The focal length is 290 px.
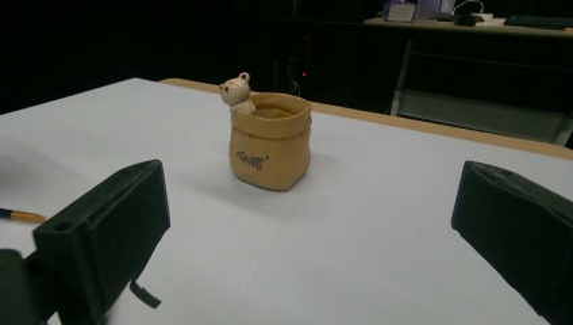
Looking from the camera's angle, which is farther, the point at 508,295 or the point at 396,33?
the point at 396,33

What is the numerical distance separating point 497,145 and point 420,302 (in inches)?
12.61

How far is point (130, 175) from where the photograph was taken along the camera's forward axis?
73 mm

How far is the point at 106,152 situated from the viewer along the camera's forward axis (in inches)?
14.18

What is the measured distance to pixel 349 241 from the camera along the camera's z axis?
23.5 centimetres

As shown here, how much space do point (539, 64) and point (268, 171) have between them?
5.216ft

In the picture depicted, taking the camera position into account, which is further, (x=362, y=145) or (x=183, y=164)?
(x=362, y=145)

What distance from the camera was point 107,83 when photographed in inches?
51.30

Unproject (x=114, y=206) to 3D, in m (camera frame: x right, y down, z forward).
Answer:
(-0.035, 0.009, 0.060)

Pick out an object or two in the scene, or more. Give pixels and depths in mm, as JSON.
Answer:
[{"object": "tan pot", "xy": [270, 145], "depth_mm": 263}]

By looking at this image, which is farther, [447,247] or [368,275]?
[447,247]

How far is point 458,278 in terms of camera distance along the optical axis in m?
0.203

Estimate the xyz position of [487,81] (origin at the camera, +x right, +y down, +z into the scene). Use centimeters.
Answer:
(97.8, -39.0, 141.4)

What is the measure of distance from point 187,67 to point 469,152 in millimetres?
1459

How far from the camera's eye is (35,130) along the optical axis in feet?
1.351

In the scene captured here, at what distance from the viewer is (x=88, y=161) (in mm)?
341

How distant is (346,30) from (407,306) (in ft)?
3.556

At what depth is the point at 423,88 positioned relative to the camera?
1.563 m
